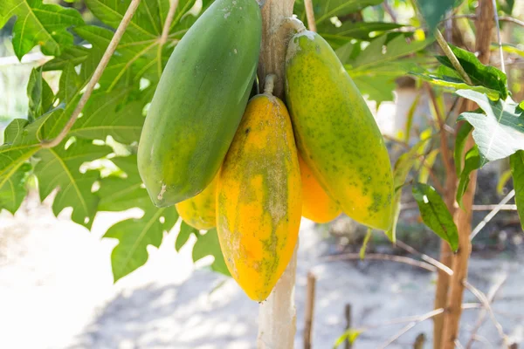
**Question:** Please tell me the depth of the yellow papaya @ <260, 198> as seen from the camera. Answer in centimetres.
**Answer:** 94.9 centimetres

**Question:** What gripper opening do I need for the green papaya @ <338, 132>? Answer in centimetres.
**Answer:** 9.8 centimetres

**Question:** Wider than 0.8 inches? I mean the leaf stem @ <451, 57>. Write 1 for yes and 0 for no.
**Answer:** 0

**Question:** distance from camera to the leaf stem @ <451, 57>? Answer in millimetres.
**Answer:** 1027 millimetres

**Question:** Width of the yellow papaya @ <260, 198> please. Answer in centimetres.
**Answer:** 9.9 centimetres

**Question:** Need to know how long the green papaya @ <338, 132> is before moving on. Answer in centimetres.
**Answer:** 26.2 centimetres

